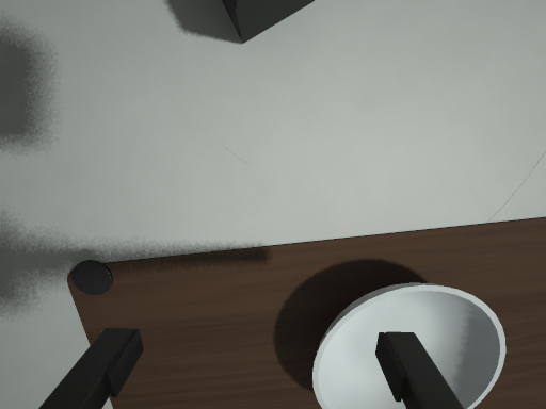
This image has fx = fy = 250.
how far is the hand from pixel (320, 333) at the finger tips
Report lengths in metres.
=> 0.087 m
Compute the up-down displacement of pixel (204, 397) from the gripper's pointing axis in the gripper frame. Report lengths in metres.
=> Down 0.104 m
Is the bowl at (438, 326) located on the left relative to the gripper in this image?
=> No
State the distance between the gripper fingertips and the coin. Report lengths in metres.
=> 0.107 m
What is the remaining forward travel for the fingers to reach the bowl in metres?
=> 0.057 m
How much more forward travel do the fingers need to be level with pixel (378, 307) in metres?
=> 0.057 m
